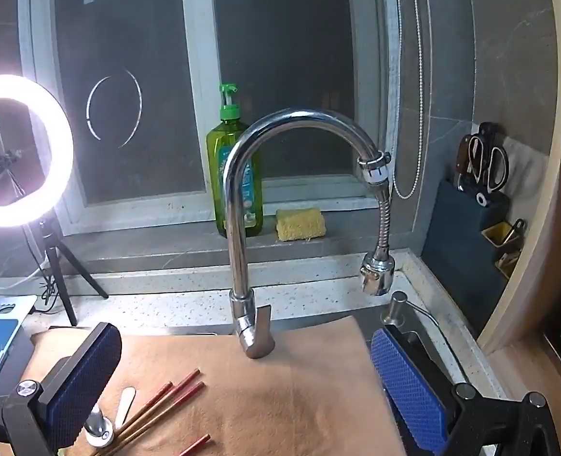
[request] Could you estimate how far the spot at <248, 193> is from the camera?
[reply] 53.1 cm.
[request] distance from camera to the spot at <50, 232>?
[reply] 42.1 cm.
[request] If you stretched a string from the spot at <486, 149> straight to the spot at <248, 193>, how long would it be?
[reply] 42.3 cm.
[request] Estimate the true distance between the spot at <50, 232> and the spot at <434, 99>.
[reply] 73.9 cm.
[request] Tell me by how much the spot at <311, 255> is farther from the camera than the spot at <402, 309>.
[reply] 10.9 cm.
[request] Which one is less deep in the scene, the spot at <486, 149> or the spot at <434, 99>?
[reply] The spot at <486, 149>.
